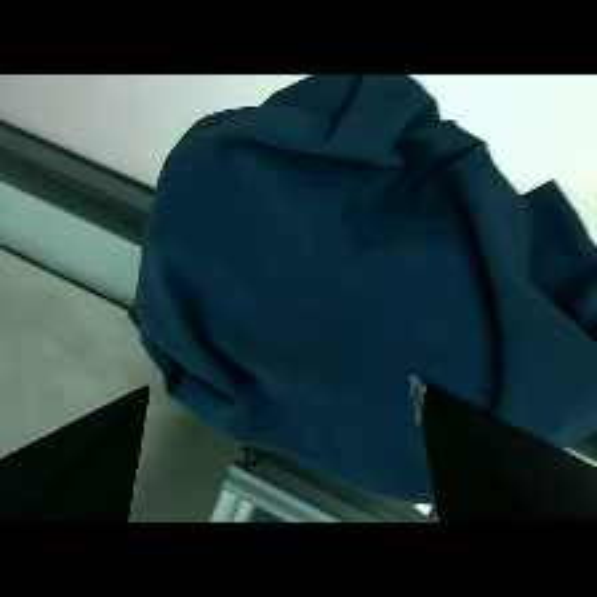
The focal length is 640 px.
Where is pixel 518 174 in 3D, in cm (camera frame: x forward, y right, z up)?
(32.1, 12.0, 6.7)

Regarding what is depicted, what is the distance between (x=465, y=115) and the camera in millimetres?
321

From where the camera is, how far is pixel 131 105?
0.387m

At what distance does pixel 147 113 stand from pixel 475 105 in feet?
0.622

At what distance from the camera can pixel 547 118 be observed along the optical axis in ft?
1.010

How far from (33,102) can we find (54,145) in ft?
0.095

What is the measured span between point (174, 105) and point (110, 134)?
0.050 m

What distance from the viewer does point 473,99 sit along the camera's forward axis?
1.040 ft

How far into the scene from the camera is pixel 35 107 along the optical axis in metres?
0.413

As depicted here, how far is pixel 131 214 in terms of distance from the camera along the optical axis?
0.412m

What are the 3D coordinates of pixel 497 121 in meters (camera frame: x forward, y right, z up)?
(0.316, 0.108, 0.093)

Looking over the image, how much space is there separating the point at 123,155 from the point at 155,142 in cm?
2.6

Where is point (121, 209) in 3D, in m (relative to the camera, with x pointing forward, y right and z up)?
(0.414, -0.102, 0.064)

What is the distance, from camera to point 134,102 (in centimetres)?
38.6

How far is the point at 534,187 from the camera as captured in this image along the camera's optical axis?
32.0 cm

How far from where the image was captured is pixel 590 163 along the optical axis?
12.13 inches

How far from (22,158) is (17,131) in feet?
0.057
